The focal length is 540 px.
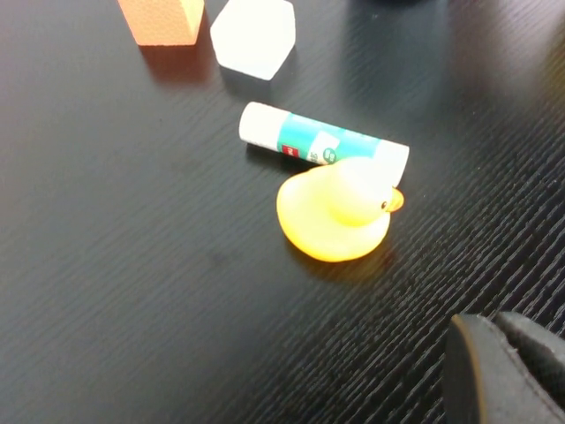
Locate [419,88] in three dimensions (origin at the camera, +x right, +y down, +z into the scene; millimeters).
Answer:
(71, -68, 284)

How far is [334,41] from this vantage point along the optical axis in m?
0.308

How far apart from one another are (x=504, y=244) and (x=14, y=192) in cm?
23.2

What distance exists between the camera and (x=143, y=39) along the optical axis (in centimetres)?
31.0

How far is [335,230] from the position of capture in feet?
0.721

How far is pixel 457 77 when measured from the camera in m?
0.286

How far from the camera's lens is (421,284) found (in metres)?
0.226

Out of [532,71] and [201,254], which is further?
[532,71]

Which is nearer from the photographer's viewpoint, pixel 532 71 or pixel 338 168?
pixel 338 168

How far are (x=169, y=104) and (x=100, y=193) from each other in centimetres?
6.4

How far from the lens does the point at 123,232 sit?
250 millimetres

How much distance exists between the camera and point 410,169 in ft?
0.845

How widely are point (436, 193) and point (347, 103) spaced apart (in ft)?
0.229

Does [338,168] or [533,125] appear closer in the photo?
[338,168]

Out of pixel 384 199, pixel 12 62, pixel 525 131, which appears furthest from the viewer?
pixel 12 62

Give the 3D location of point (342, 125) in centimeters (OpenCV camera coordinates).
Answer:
(2.9, -4.7, 27.5)

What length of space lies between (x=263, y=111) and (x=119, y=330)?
11.9cm

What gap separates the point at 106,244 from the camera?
0.812 ft

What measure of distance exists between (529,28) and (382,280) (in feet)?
0.586

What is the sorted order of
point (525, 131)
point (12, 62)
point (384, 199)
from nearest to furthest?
1. point (384, 199)
2. point (525, 131)
3. point (12, 62)

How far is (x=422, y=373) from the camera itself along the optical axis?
207 millimetres

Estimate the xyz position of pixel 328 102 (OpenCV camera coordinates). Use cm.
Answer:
(2.3, -6.1, 28.4)

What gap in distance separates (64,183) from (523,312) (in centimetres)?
21.8
